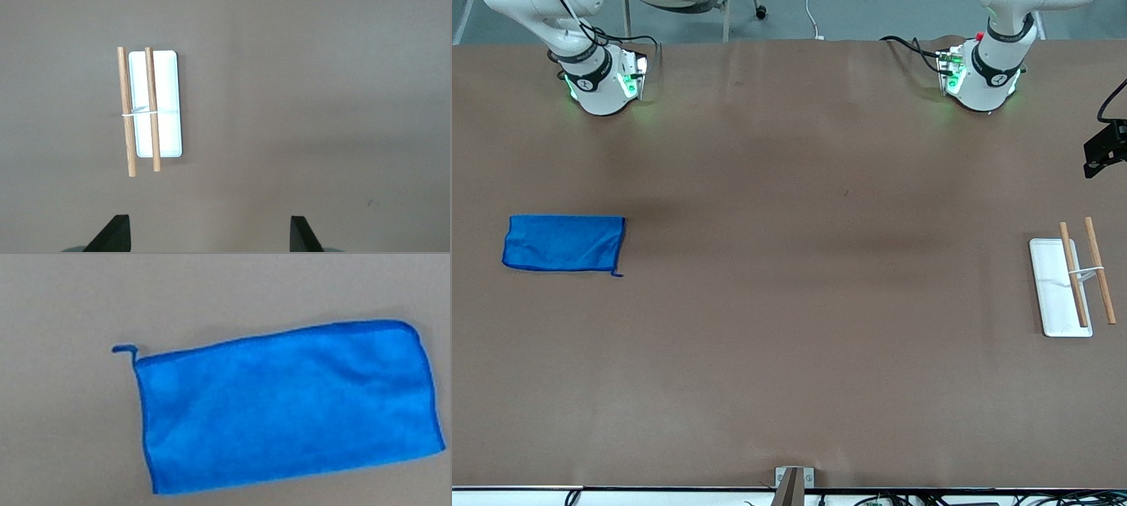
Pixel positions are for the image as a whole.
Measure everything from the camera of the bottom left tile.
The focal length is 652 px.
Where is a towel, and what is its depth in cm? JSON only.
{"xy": [288, 405], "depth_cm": 65.4}
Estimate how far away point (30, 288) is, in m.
0.650
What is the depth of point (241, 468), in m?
0.663
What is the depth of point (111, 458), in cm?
67.0
